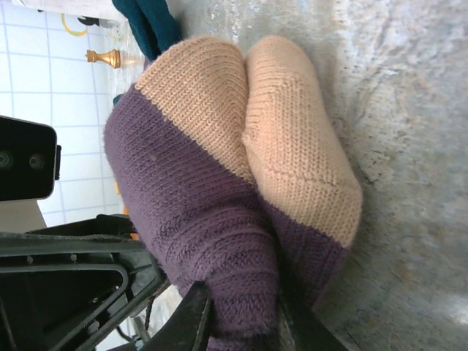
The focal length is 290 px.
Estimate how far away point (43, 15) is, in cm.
69.7
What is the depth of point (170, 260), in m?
0.085
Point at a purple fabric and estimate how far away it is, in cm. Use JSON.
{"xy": [197, 216], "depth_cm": 8.2}
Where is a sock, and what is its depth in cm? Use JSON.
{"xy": [309, 190], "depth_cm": 7.3}
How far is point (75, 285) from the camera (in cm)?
13.0
